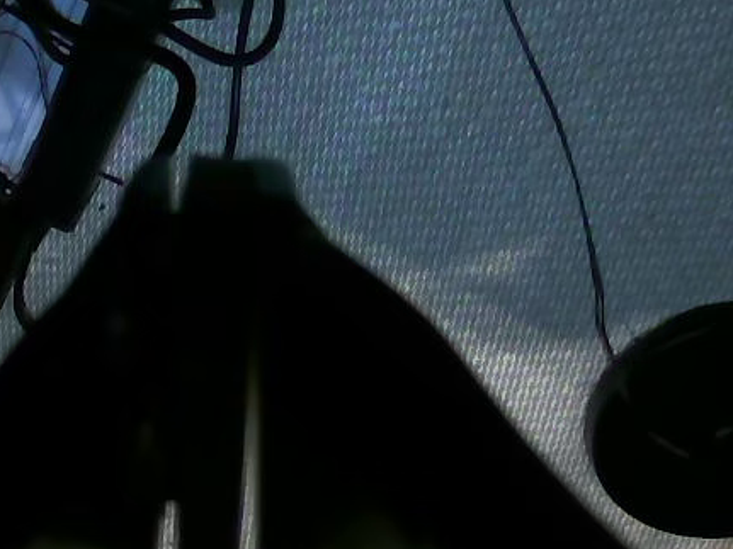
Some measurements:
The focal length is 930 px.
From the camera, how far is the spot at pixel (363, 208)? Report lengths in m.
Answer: Roughly 0.675 metres from the viewpoint.
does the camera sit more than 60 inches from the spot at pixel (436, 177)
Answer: no
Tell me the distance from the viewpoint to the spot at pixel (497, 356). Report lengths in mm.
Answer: I'd estimate 735 millimetres.
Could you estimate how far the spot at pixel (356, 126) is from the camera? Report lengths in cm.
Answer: Roughly 64.7 centimetres.
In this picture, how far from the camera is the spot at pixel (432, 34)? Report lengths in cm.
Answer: I'd estimate 62.2 centimetres.
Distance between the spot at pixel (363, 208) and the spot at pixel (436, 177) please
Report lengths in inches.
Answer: Looks like 2.2 inches.
